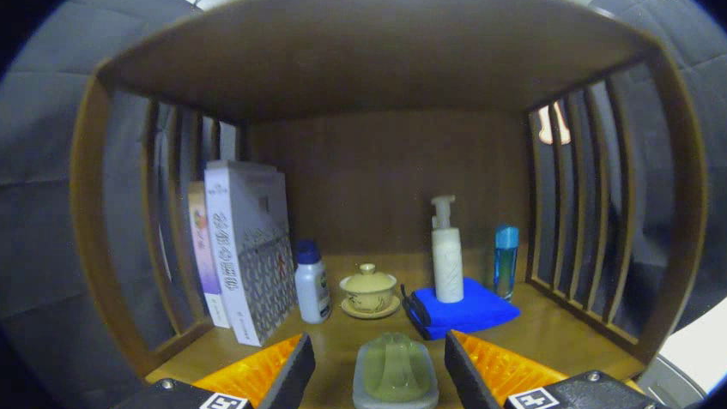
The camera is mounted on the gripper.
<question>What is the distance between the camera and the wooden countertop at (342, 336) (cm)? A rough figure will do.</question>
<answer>33 centimetres.</answer>
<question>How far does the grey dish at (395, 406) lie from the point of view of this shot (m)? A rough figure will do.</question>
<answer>0.17 metres.</answer>
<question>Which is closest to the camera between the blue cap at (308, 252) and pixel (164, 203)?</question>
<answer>Pixel (164, 203).</answer>
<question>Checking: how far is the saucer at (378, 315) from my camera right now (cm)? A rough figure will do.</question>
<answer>36 centimetres.</answer>
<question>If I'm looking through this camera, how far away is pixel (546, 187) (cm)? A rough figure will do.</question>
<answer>41 centimetres.</answer>
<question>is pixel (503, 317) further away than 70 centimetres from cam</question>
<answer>No.</answer>
